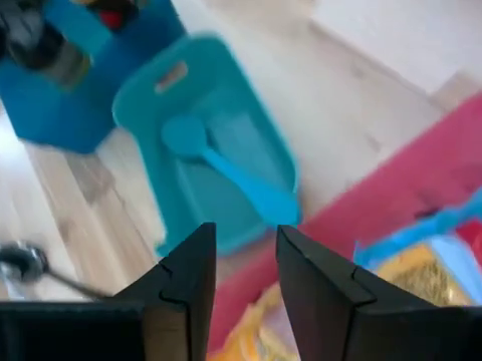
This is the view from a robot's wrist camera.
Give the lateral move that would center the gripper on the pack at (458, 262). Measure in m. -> Right: 0.098 m
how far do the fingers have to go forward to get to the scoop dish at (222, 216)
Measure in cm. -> 13.3 cm
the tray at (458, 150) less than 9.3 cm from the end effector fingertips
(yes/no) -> No
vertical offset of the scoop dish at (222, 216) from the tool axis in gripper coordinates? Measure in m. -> Down: 0.059 m
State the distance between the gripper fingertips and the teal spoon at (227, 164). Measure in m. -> 0.112 m
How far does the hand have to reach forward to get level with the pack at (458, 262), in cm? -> 2.8 cm
